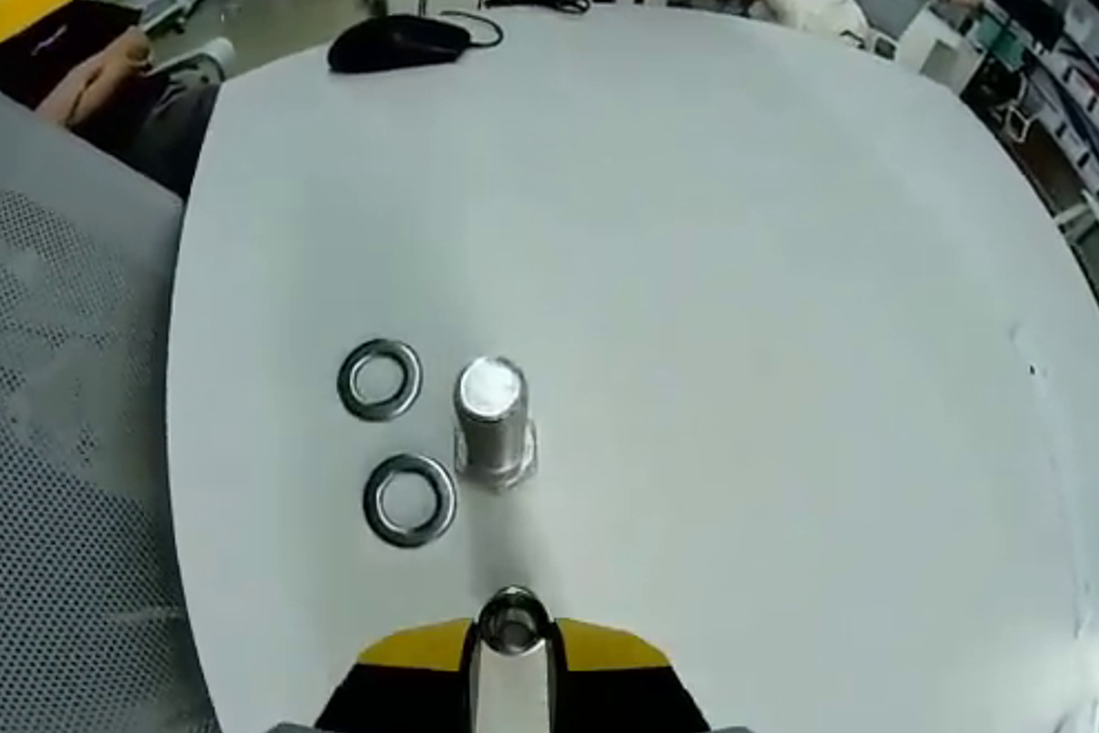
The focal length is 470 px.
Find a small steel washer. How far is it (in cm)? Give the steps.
Position in the image: (397, 534)
Edge pixels: (409, 455), (409, 548)
Span in pixels = 548 - 455 = 93 px
Physical span ≈ 3.6 cm
Distance from the camera = focal length * physical span / span in pixels = 470 * 3.6 / 93 = 18.2 cm
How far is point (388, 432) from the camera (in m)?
0.187
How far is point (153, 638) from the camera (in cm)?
16.7
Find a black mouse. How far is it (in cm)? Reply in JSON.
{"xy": [402, 40], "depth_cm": 25.8}
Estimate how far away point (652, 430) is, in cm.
18.5
